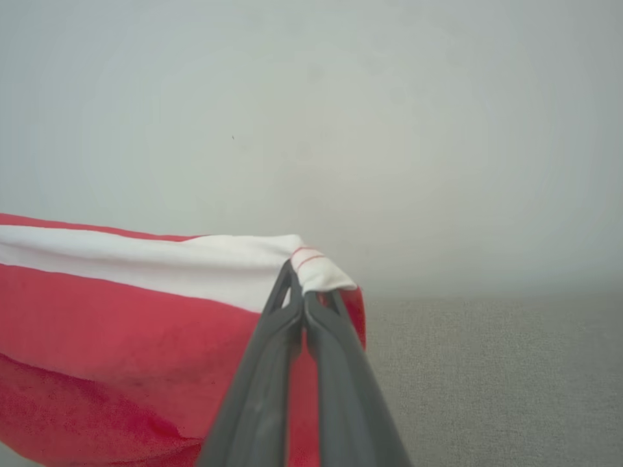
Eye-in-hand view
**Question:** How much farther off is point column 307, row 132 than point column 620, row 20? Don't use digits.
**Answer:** Eighteen centimetres

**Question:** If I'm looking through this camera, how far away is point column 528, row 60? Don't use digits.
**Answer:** Thirty-nine centimetres

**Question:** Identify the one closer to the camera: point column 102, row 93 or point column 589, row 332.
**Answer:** Point column 589, row 332

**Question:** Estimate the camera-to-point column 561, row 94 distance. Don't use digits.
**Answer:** Thirty-nine centimetres

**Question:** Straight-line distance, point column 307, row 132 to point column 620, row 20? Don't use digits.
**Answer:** Forty centimetres

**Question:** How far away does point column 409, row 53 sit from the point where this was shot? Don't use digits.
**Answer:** Forty-two centimetres

